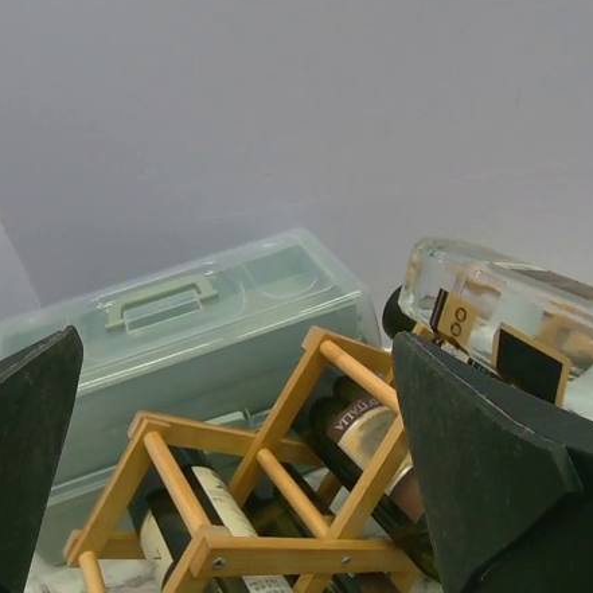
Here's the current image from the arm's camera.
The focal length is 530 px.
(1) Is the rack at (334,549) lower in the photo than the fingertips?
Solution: yes
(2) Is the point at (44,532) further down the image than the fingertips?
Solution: yes
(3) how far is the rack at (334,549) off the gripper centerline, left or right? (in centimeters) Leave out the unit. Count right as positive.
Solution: 5.4
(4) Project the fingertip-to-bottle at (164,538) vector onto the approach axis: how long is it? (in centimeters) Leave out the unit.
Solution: 1.0
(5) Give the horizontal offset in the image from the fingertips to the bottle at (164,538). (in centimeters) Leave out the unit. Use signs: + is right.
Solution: -5.7
